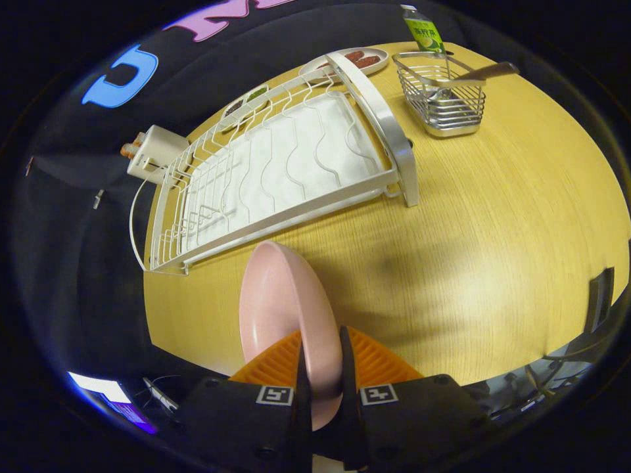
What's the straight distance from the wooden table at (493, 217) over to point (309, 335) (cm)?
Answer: I get 20.3 cm.
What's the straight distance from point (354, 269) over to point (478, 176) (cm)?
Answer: I get 18.1 cm.
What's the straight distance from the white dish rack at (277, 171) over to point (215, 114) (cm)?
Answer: I get 52.8 cm.
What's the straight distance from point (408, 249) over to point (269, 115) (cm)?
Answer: I get 40.0 cm.
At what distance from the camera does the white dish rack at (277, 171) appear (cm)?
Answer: Its depth is about 30.3 cm.
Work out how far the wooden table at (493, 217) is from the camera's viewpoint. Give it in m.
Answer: The depth is 0.156 m.
